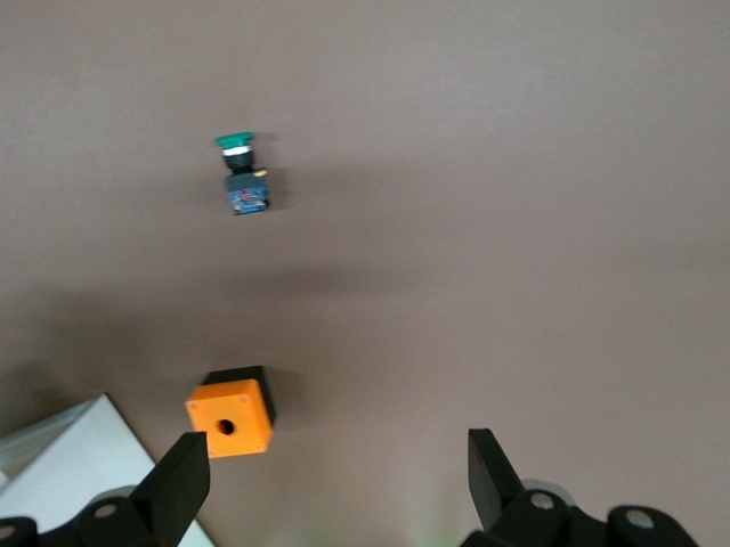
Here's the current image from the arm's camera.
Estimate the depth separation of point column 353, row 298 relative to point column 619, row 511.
406 millimetres
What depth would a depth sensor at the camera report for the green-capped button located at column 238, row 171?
444 millimetres
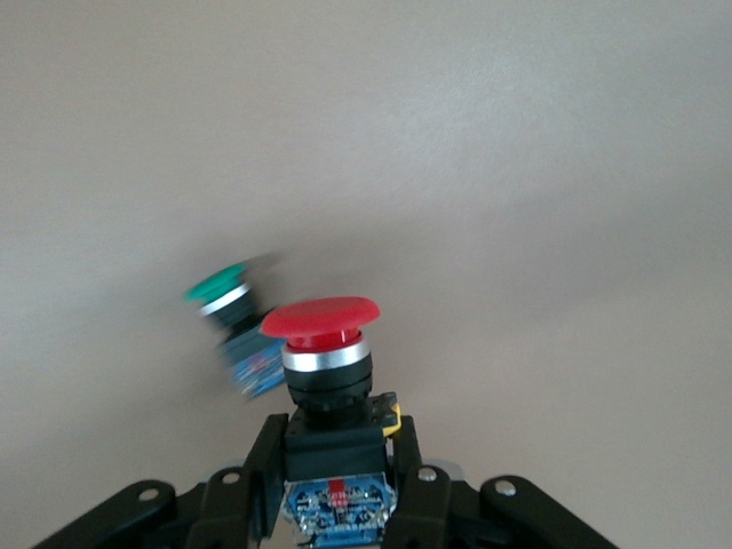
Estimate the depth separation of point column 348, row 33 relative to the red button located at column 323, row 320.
112 millimetres
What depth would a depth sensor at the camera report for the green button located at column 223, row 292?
272 millimetres
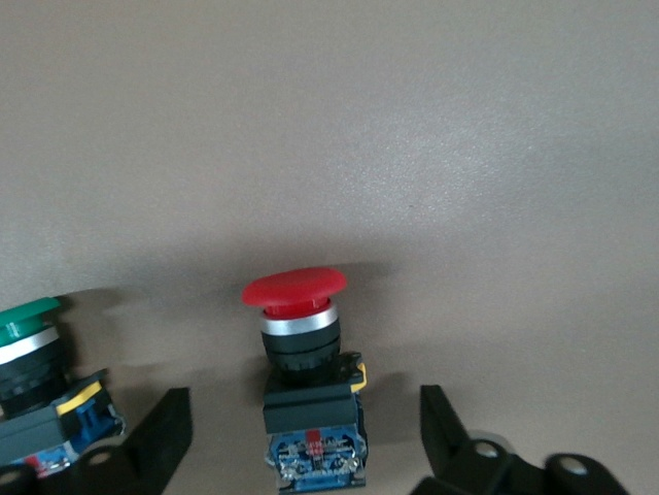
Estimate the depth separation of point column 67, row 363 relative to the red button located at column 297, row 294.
24 millimetres
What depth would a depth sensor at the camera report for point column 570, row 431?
166 millimetres
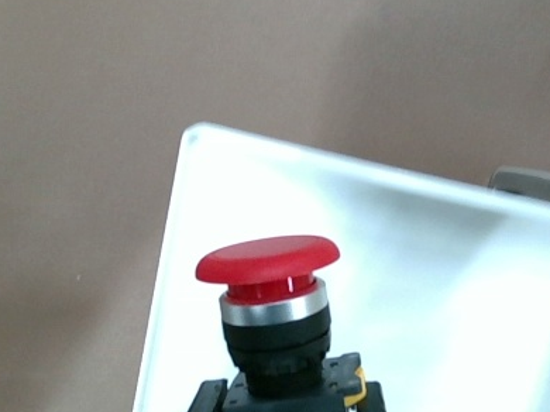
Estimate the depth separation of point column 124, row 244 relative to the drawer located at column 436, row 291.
98 millimetres
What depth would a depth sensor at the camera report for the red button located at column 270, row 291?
149 millimetres
